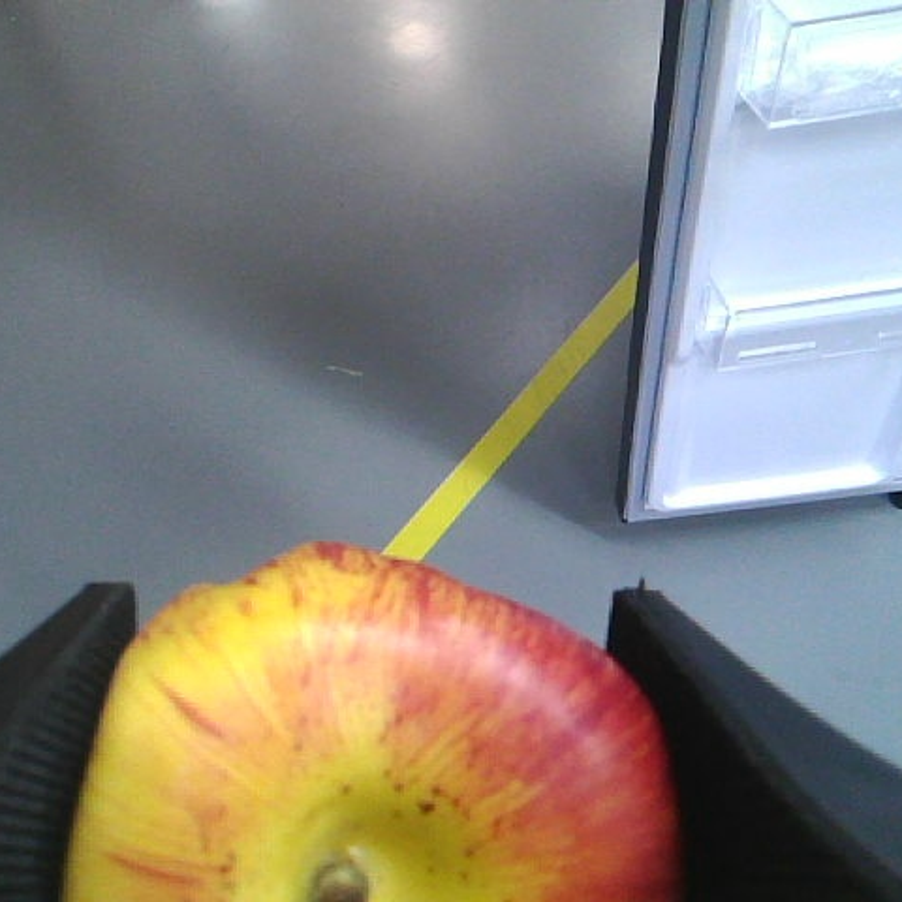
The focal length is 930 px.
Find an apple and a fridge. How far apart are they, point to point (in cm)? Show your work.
Apple: at (344, 724), depth ≈ 9.2 cm
Fridge: at (807, 352), depth ≈ 101.4 cm
Difference in the image plane ≈ 47.7 cm
Depth difference = 101.4 - 9.2 = 92.2 cm
Distance = √(difference in the image plane² + depth difference²) = √(47.7² + 92.2²) = 103.8 cm
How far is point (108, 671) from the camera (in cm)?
9.7
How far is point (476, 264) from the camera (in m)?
1.760
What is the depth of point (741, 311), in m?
0.991
